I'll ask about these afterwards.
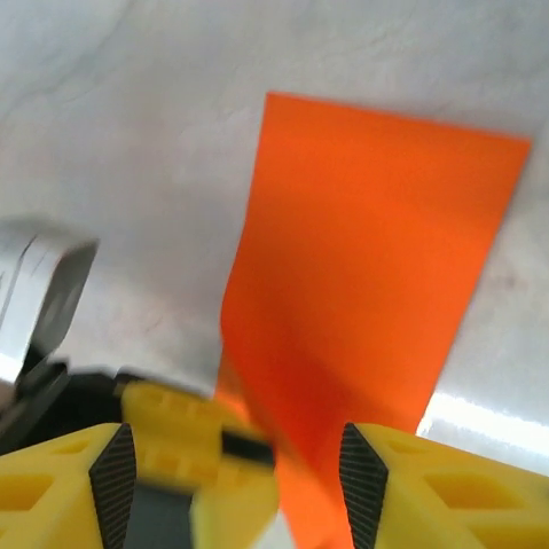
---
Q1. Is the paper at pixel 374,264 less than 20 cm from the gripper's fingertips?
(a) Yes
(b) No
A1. a

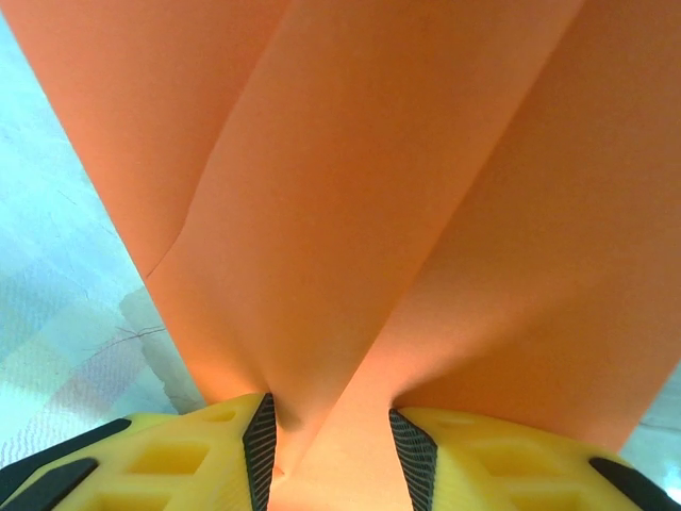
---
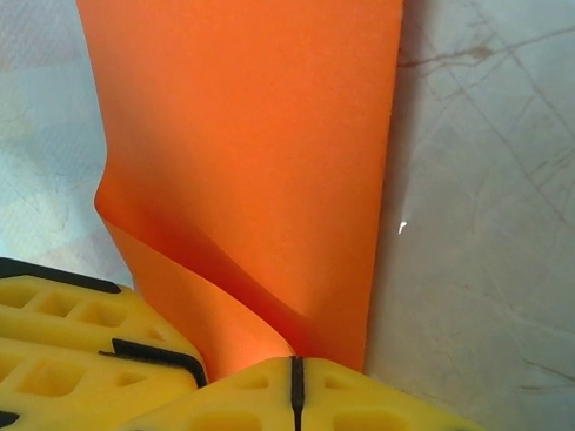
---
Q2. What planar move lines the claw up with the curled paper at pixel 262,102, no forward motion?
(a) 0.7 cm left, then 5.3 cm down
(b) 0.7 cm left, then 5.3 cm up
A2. b

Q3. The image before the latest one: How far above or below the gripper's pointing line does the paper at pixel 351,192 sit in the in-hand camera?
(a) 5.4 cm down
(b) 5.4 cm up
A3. b

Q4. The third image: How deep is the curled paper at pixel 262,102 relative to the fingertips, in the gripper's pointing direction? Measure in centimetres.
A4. 1.4 cm

